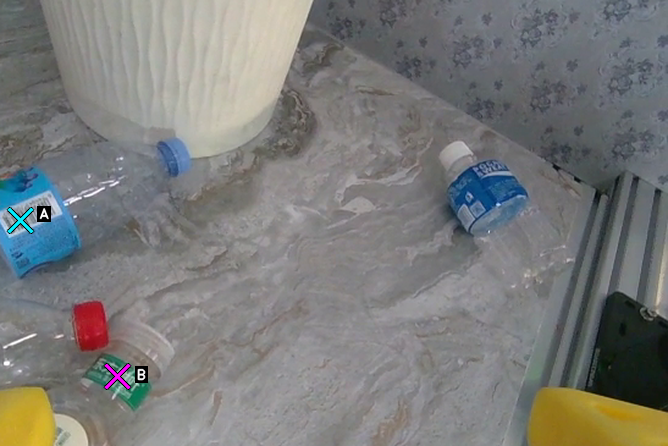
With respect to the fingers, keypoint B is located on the left.
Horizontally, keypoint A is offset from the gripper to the left.
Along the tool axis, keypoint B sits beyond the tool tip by 153 millimetres.
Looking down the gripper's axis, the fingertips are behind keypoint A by 219 millimetres.
